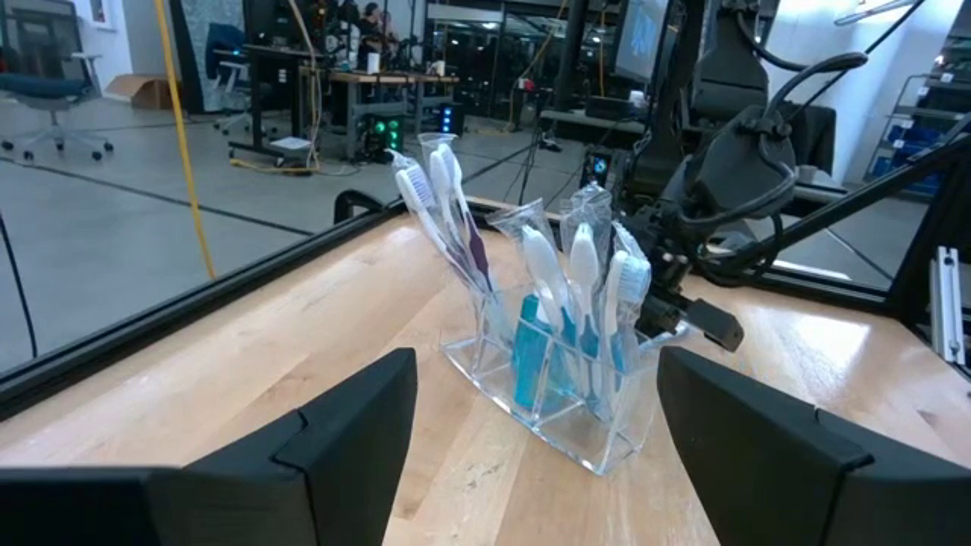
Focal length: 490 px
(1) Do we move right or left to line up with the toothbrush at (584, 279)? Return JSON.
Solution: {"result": "right"}
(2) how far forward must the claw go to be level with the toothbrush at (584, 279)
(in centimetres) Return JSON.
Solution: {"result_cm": 19.6}
